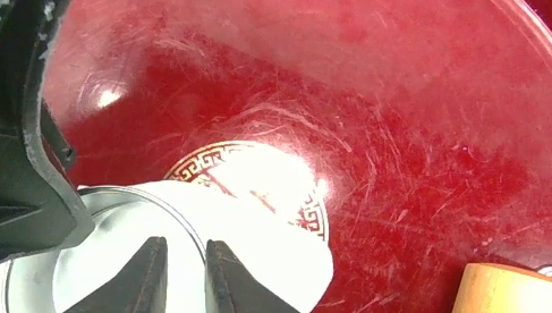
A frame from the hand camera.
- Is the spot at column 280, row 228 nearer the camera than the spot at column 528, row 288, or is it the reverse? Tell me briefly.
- The spot at column 528, row 288 is nearer.
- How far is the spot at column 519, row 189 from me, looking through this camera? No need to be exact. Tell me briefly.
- Depth: 8 inches.
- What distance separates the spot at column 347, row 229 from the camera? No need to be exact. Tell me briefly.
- I'd say 8 inches.
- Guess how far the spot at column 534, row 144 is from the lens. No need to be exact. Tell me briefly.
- 8 inches from the camera.
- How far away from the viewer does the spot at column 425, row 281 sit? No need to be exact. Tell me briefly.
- It's about 8 inches away.
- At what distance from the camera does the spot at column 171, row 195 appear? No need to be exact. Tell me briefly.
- Maybe 8 inches.
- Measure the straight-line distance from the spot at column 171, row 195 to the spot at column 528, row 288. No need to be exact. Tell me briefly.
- Estimated: 5 inches.
